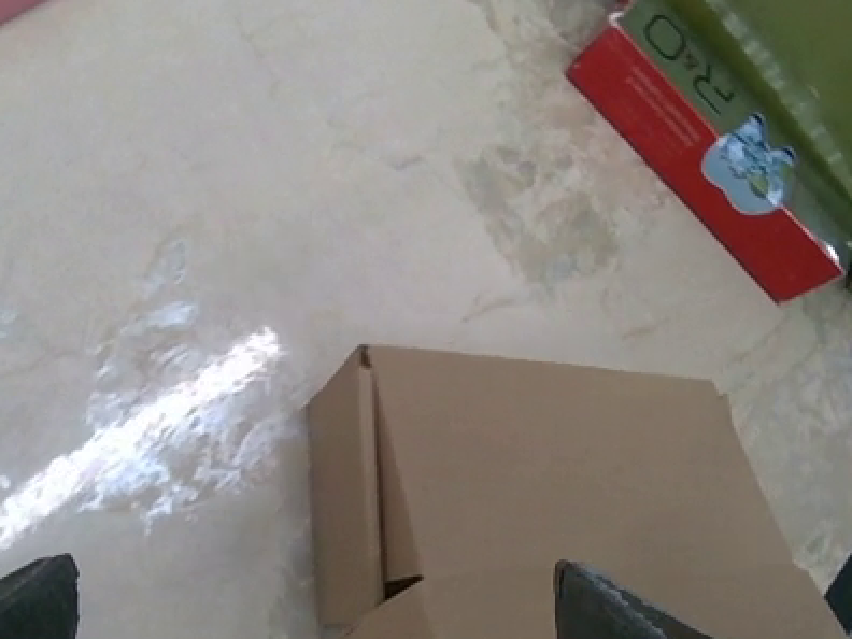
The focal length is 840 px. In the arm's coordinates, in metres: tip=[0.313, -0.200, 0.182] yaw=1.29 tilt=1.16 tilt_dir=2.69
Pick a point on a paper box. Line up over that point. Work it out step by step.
Paper box: pixel (672, 97)
Where the gripper would land: (148, 629)
Offset right in the image ≈ 0.241 m
Offset up in the image ≈ 0.273 m
Image right, in the arm's axes = (cos(yaw), sin(yaw)) = (cos(1.29), sin(1.29)) = (0.277, 0.961)
Image up, in the arm's axes = (-sin(yaw), cos(yaw)) = (-0.961, 0.277)
Move = offset right × image right + offset up × image up = 0.241 × (0.277, 0.961) + 0.273 × (-0.961, 0.277) = (-0.196, 0.307) m
Target = tip + move = (0.313, -0.200) + (-0.196, 0.307) = (0.117, 0.107) m
Distance to move = √((-0.196)² + 0.307²) = 0.364 m
Lined up to begin with (within 0.02 m)? 0.364 ≥ 0.02, so no
